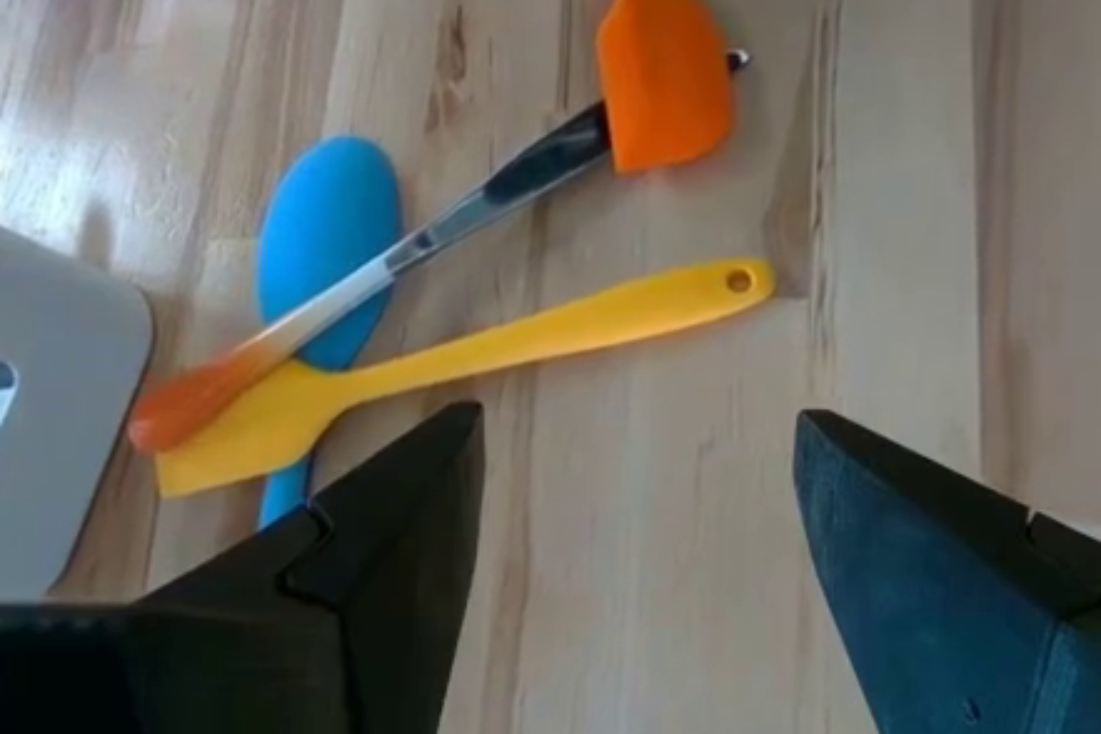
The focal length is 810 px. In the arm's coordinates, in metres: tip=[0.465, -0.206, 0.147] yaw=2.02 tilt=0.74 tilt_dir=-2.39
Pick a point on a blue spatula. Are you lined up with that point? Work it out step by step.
Blue spatula: pixel (328, 233)
Going straight down, the gripper lands at: (720, 536)
Gap right in the image ≈ -0.124 m
Gap up in the image ≈ 0.101 m
Image right, in the arm's axes = (cos(yaw), sin(yaw)) = (cos(2.02), sin(2.02)) = (-0.434, 0.901)
Image up, in the arm's axes = (-sin(yaw), cos(yaw)) = (-0.901, -0.434)
Move = gap right × image right + gap up × image up = -0.124 × (-0.434, 0.901) + 0.101 × (-0.901, -0.434) = (-0.037, -0.156) m
Target = tip + move = (0.465, -0.206) + (-0.037, -0.156) = (0.428, -0.362) m
Length of the move = √((-0.037)² + (-0.156)²) = 0.160 m
Lined up (within 0.02 m)? 0.160 ≥ 0.02, so no
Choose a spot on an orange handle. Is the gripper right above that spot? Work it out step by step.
Orange handle: pixel (195, 393)
Going straight down, the gripper lands at: (720, 536)
Gap right in the image ≈ -0.162 m
Gap up in the image ≈ 0.046 m
Image right, in the arm's axes = (cos(yaw), sin(yaw)) = (cos(2.02), sin(2.02)) = (-0.434, 0.901)
Image up, in the arm's axes = (-sin(yaw), cos(yaw)) = (-0.901, -0.434)
Move = gap right × image right + gap up × image up = -0.162 × (-0.434, 0.901) + 0.046 × (-0.901, -0.434) = (0.029, -0.166) m
Target = tip + move = (0.465, -0.206) + (0.029, -0.166) = (0.494, -0.372) m
Length of the move = √(0.029² + (-0.166)²) = 0.169 m
Lined up (within 0.02 m)? 0.169 ≥ 0.02, so no
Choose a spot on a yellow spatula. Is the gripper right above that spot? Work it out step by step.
Yellow spatula: pixel (510, 345)
Going straight down, the gripper lands at: (720, 536)
Gap right in the image ≈ -0.059 m
Gap up in the image ≈ 0.056 m
Image right, in the arm's axes = (cos(yaw), sin(yaw)) = (cos(2.02), sin(2.02)) = (-0.434, 0.901)
Image up, in the arm's axes = (-sin(yaw), cos(yaw)) = (-0.901, -0.434)
Move = gap right × image right + gap up × image up = -0.059 × (-0.434, 0.901) + 0.056 × (-0.901, -0.434) = (-0.025, -0.077) m
Target = tip + move = (0.465, -0.206) + (-0.025, -0.077) = (0.440, -0.283) m
Length of the move = √((-0.025)² + (-0.077)²) = 0.081 m
Lined up (within 0.02 m)? 0.081 ≥ 0.02, so no
